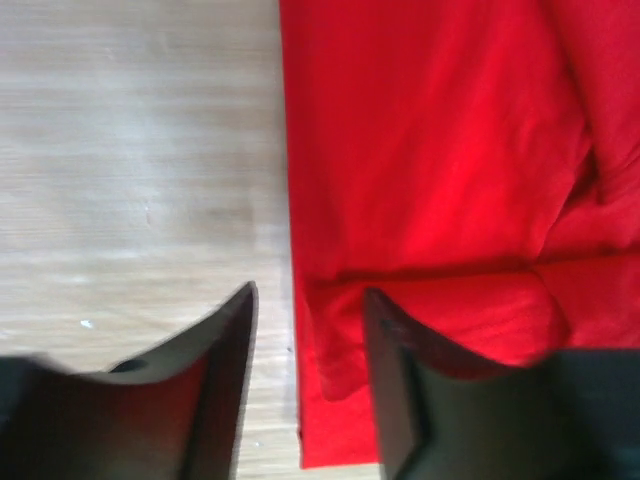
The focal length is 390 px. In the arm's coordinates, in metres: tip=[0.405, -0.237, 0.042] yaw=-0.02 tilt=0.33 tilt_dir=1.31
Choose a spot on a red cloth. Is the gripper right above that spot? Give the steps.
Red cloth: at (463, 132)
Going straight down, the gripper lands at: (308, 258)
Error right in the picture ≈ 0.056 m
Error up in the picture ≈ 0.054 m
Picture right, in the arm's axes = (cos(yaw), sin(yaw)) = (cos(-0.02), sin(-0.02)) = (1.000, -0.020)
Picture up, in the arm's axes = (-sin(yaw), cos(yaw)) = (0.020, 1.000)
Move = error right × picture right + error up × picture up = 0.056 × (1.000, -0.020) + 0.054 × (0.020, 1.000) = (0.057, 0.053) m
Target = tip + move = (0.405, -0.237) + (0.057, 0.053) = (0.462, -0.184) m
Length of the move = √(0.057² + 0.053²) = 0.078 m
Lined up (within 0.02 m)? 0.078 ≥ 0.02, so no
